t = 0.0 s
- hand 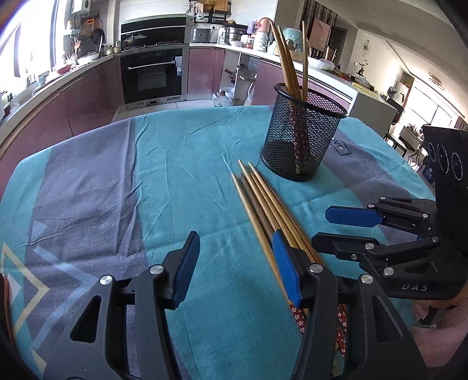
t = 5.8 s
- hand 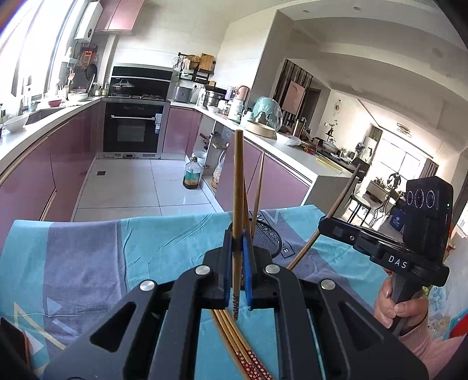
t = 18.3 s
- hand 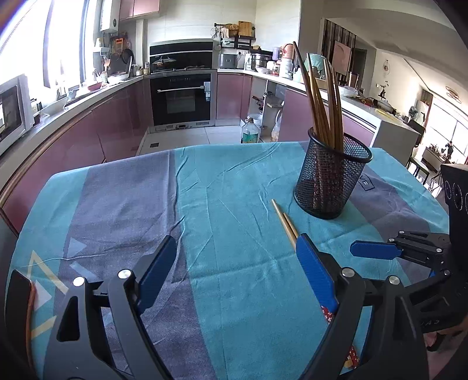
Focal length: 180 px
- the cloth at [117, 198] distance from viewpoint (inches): 8.1
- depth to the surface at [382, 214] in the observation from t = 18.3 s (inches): 8.6
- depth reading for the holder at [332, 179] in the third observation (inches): 7.1
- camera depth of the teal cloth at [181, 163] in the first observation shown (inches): 7.7
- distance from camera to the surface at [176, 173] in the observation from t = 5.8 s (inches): 81.4
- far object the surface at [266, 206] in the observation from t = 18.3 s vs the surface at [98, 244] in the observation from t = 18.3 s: surface at [266, 206] in the observation from t = 18.3 s
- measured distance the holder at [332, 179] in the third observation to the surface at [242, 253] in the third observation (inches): 5.0
